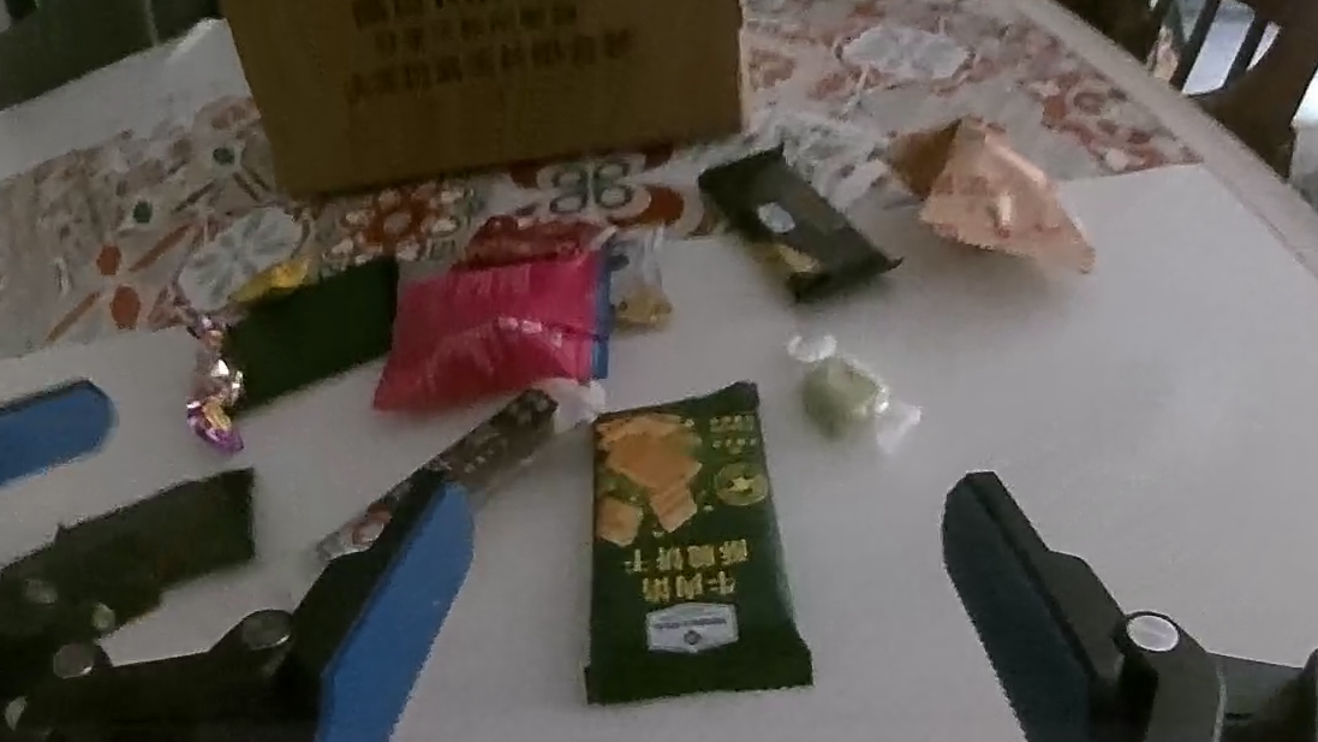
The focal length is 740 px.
### Would the green chip bag at (686, 556) take up more room on the table than the cardboard box at (466, 1)?
No

### In a smallest-to-largest lineup, would putting the green chip bag at (686, 556) before the cardboard box at (466, 1) be a mistake?
No

